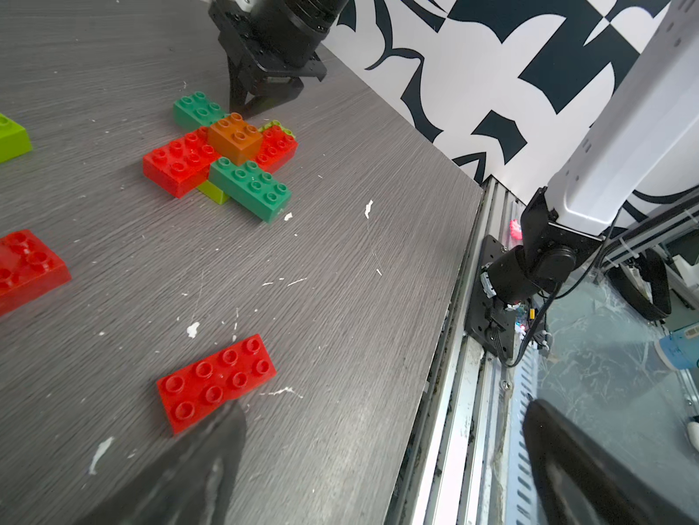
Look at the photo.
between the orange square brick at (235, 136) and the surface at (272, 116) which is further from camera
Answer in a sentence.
Out of the orange square brick at (235, 136) and the surface at (272, 116), the one further from the camera is the surface at (272, 116).
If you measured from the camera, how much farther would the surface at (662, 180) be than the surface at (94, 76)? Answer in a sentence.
Subtracting the depth of the surface at (94, 76) from that of the surface at (662, 180) gives 20.2 cm.
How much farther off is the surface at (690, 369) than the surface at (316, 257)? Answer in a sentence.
Depth-wise, the surface at (690, 369) exceeds the surface at (316, 257) by 29.4 cm.
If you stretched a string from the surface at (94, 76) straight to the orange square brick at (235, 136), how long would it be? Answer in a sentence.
The distance from the surface at (94, 76) to the orange square brick at (235, 136) is 15.7 cm.
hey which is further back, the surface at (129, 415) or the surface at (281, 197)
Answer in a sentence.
Comparing how far the surface at (129, 415) and the surface at (281, 197) are from the camera, the farther is the surface at (281, 197).
